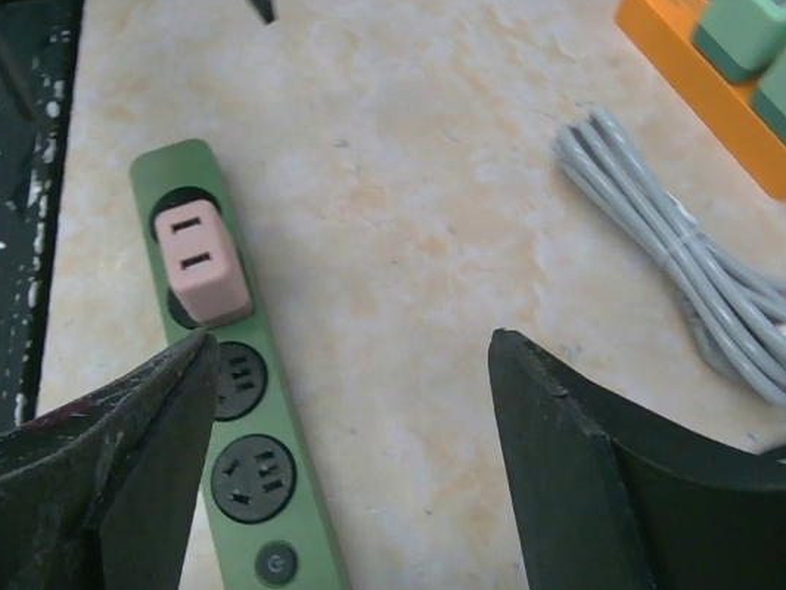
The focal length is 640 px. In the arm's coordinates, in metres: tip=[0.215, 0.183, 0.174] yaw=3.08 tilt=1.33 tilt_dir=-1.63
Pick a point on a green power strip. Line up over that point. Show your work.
Green power strip: pixel (280, 564)
Where the gripper would land: (371, 461)
Gap right in the image ≈ -0.035 m
Gap up in the image ≈ -0.044 m
Image right, in the arm's axes = (cos(yaw), sin(yaw)) = (cos(3.08), sin(3.08)) = (-0.998, 0.062)
Image up, in the arm's axes = (-sin(yaw), cos(yaw)) = (-0.062, -0.998)
Move = gap right × image right + gap up × image up = -0.035 × (-0.998, 0.062) + (-0.044) × (-0.062, -0.998) = (0.038, 0.042) m
Target = tip + move = (0.215, 0.183) + (0.038, 0.042) = (0.253, 0.225) m
Distance to move = √(0.038² + 0.042²) = 0.057 m
Already lined up (within 0.02 m)? 0.057 ≥ 0.02, so no
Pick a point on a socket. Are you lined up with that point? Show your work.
Socket: pixel (255, 468)
Where the gripper would land: (371, 461)
Gap right in the image ≈ -0.048 m
Gap up in the image ≈ -0.008 m
Image right, in the arm's axes = (cos(yaw), sin(yaw)) = (cos(3.08), sin(3.08)) = (-0.998, 0.062)
Image up, in the arm's axes = (-sin(yaw), cos(yaw)) = (-0.062, -0.998)
Move = gap right × image right + gap up × image up = -0.048 × (-0.998, 0.062) + (-0.008) × (-0.062, -0.998) = (0.048, 0.005) m
Target = tip + move = (0.215, 0.183) + (0.048, 0.005) = (0.263, 0.188) m
Distance to move = √(0.048² + 0.005²) = 0.048 m
Lined up (within 0.02 m)? 0.048 ≥ 0.02, so no
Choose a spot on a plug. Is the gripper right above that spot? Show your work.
Plug: pixel (193, 239)
Where the gripper would land: (371, 461)
Gap right in the image ≈ -0.072 m
Gap up in the image ≈ 0.077 m
Image right, in the arm's axes = (cos(yaw), sin(yaw)) = (cos(3.08), sin(3.08)) = (-0.998, 0.062)
Image up, in the arm's axes = (-sin(yaw), cos(yaw)) = (-0.062, -0.998)
Move = gap right × image right + gap up × image up = -0.072 × (-0.998, 0.062) + 0.077 × (-0.062, -0.998) = (0.067, -0.081) m
Target = tip + move = (0.215, 0.183) + (0.067, -0.081) = (0.282, 0.102) m
Distance to move = √(0.067² + (-0.081)²) = 0.105 m
Lined up (within 0.02 m)? 0.105 ≥ 0.02, so no
